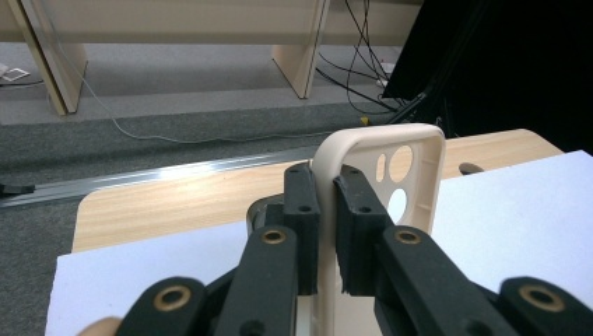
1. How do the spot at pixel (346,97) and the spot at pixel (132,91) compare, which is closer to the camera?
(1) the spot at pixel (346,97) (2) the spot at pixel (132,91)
(2) the spot at pixel (132,91)
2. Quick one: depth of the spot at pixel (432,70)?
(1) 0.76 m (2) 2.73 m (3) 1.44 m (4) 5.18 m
(3) 1.44 m
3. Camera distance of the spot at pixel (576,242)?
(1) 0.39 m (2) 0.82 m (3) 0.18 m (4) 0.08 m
(1) 0.39 m
